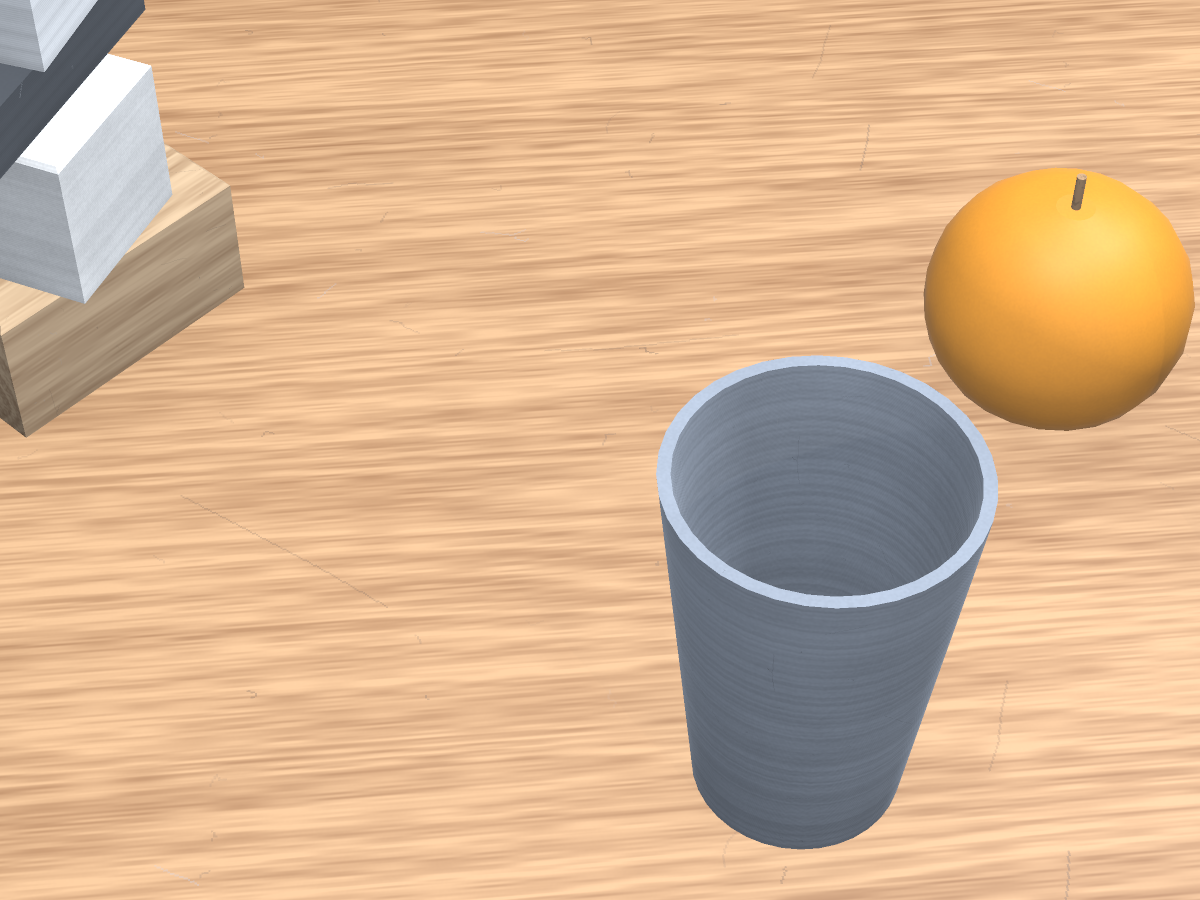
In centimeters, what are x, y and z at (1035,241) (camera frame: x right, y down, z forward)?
(11.0, -5.2, 61.1)

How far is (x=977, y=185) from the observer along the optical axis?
2.365ft

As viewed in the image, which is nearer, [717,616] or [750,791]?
[717,616]

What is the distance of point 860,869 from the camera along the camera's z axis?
558 mm

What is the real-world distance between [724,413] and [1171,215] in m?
0.241

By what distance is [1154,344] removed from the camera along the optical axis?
24.20 inches

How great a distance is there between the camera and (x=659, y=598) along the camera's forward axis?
2.008ft

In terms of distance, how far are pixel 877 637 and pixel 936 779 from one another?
9.6cm

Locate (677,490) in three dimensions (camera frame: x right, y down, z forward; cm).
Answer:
(1.6, 0.9, 51.7)

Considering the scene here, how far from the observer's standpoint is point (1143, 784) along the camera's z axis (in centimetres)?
57.4

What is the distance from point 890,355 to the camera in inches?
26.45

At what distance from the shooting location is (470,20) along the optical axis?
774mm

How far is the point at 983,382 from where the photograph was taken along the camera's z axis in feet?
2.050

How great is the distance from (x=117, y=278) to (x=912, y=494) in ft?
0.754

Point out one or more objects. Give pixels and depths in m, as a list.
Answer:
- cup [821,523]: 0.556 m

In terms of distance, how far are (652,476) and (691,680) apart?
0.380ft

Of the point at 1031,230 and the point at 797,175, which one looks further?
the point at 797,175
